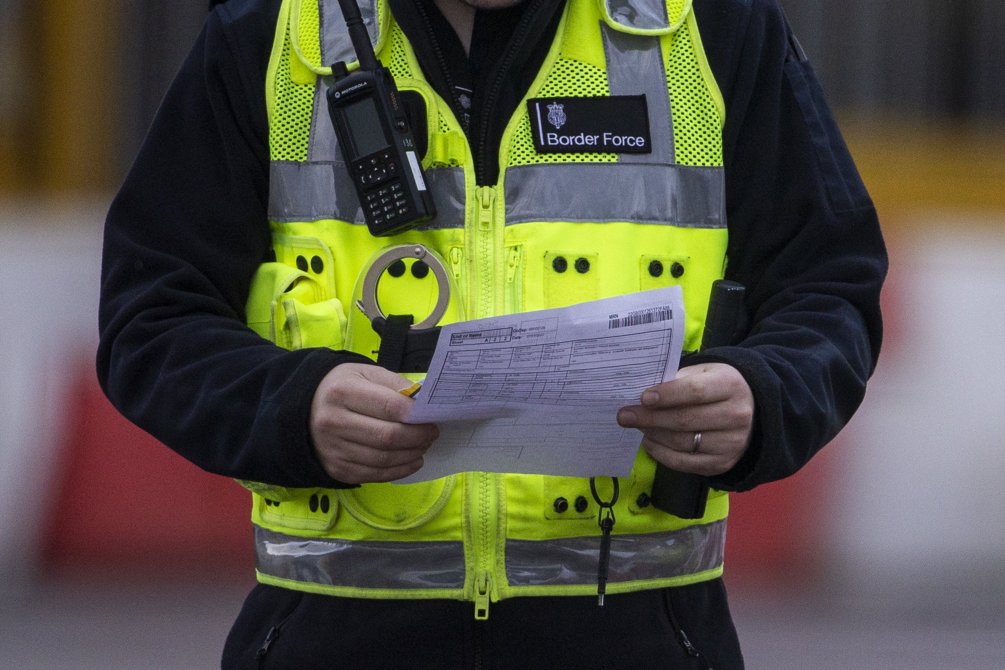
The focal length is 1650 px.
Operator: Compute the depth of the black baton in camera coordinates. Round it.
Robot: 1.4 meters
